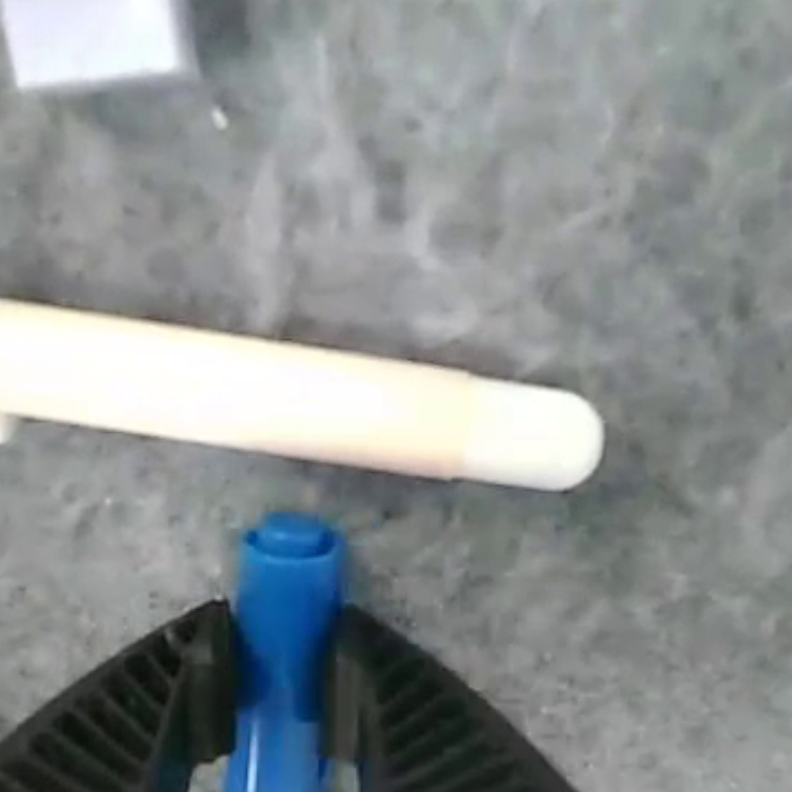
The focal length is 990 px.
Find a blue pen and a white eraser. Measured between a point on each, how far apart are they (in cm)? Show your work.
Blue pen: pixel (282, 609), depth: about 11.8 cm
White eraser: pixel (89, 1), depth: about 9.8 cm
Offset across the image: about 6.5 cm
Depth offset = 11.8 - 9.8 = 2.0 cm
Distance = sqrt(offset across the image^2 + depth offset^2) = sqrt(6.5^2 + 2.0^2) = 6.8 cm
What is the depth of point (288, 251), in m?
0.11
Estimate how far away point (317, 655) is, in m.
0.12
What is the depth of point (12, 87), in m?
0.11
